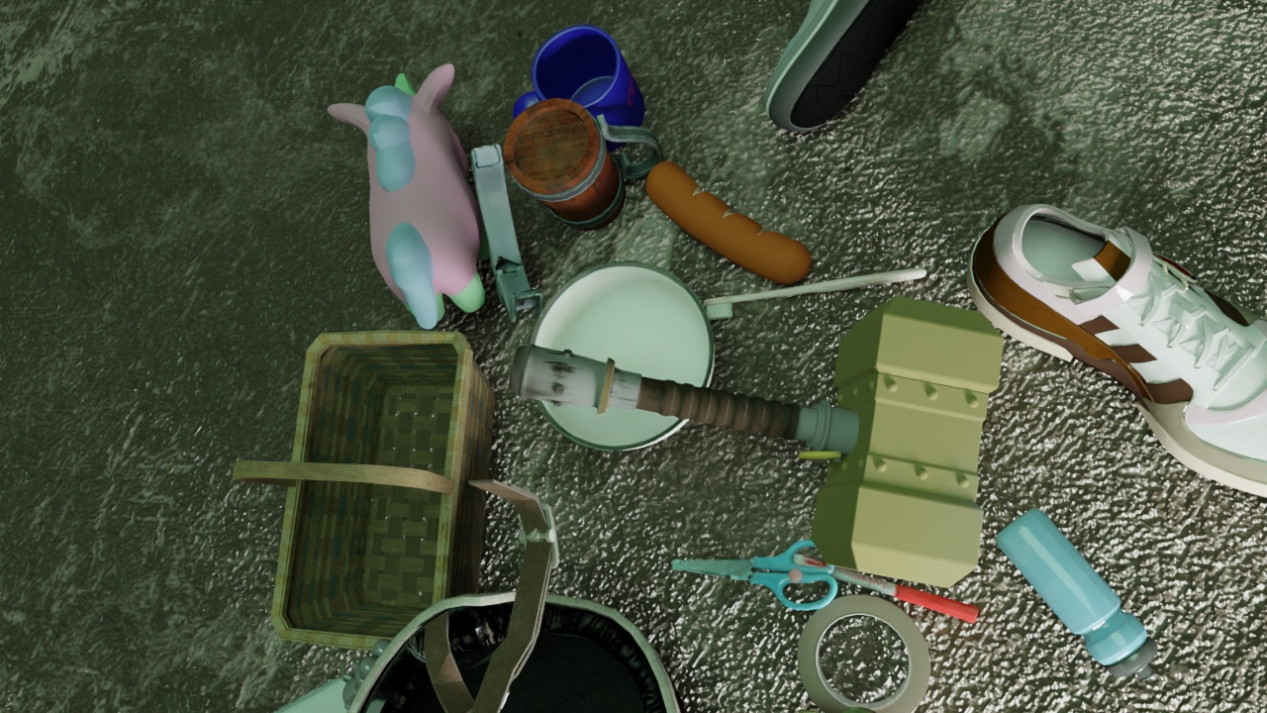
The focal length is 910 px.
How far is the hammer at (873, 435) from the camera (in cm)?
64.6
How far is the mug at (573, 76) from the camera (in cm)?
80.4
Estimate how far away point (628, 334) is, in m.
0.708
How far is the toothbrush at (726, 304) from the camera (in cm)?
74.6
